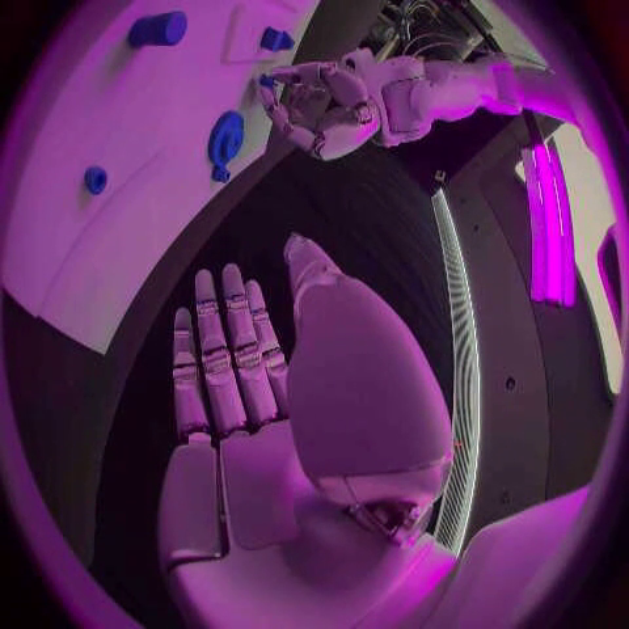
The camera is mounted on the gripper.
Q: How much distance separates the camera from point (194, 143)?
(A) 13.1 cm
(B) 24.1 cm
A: (A) 13.1 cm
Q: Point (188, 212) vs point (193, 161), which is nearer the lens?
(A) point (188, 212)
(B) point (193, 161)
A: (B) point (193, 161)
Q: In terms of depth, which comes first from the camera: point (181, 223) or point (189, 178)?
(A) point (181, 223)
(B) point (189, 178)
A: (B) point (189, 178)
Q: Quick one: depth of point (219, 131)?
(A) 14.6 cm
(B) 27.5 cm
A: (A) 14.6 cm
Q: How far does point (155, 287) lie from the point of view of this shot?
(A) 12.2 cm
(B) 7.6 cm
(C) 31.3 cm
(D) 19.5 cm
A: (D) 19.5 cm
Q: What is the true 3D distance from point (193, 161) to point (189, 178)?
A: 1.8 cm
